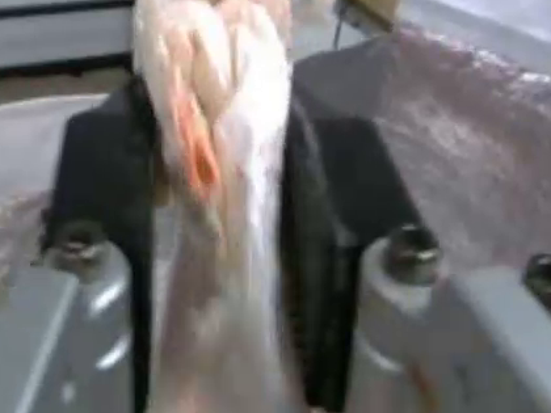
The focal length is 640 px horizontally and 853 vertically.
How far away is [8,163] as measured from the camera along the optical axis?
219 millimetres

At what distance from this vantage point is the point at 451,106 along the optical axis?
0.907 feet

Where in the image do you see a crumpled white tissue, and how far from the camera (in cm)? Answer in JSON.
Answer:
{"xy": [230, 34], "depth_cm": 12.2}

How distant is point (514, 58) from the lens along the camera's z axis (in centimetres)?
28.1

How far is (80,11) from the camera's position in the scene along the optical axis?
2821 millimetres

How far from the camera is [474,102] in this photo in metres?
0.275

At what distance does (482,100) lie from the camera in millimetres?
275

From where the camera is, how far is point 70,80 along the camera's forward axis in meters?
2.844

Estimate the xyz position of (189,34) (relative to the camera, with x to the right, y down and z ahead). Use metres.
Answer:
(-0.016, -0.024, 0.119)

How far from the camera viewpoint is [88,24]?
113.10 inches

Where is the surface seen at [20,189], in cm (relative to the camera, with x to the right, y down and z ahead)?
(-9.4, -0.4, 22.6)
